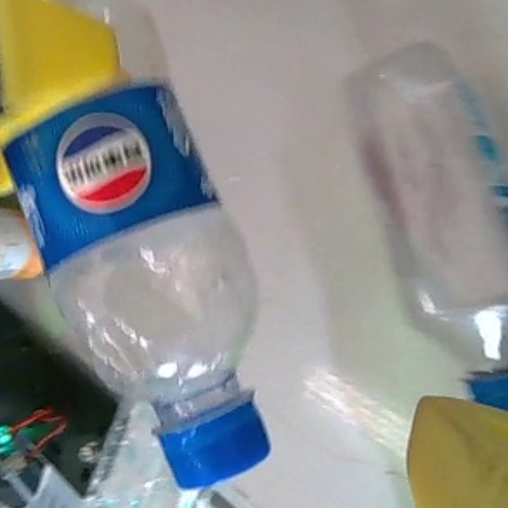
**Question:** Not the length, the width: how wide is the blue-labelled bottle at 141,248? Reply in plain English.
**Answer:** 52 mm

**Question:** Depth reading at the blue-labelled bottle at 141,248? Reply in plain English.
**Answer:** I'd say 185 mm.

**Question:** Report the longest visible dimension of the blue-labelled bottle at 141,248. Reply in plain English.
**Answer:** close to 110 mm

